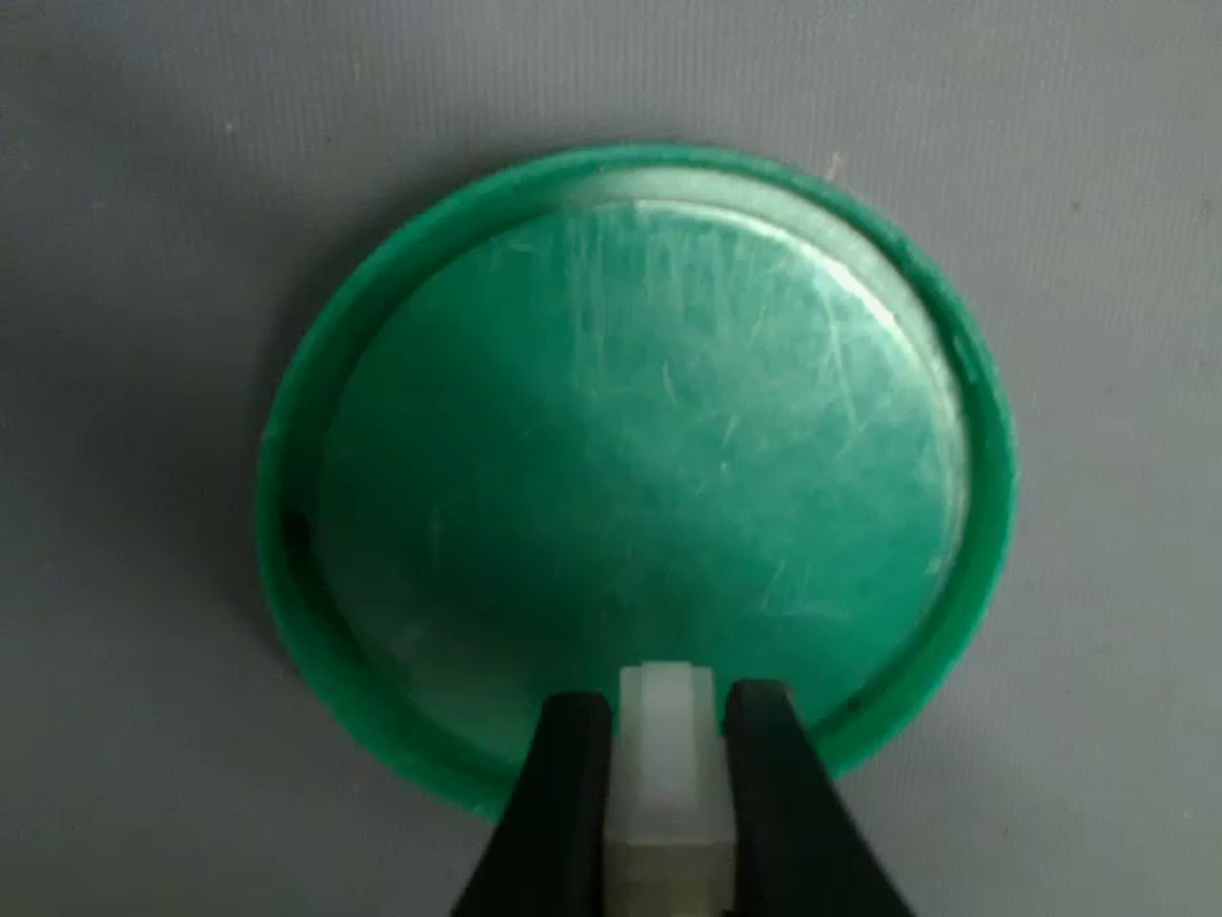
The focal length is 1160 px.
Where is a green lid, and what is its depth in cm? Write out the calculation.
Position in the image: (631, 461)
Endpoints: (258, 515), (1011, 427)
Span in the image = sqrt((1011 - 258)**2 + (515 - 427)**2) = 758 px
True span ~ 8.8 cm
Distance = focal length * true span / span in the image = 1160 * 8.8 / 758 = 13.5 cm
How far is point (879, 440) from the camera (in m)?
0.139
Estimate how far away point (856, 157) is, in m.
0.127
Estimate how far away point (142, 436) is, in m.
0.133
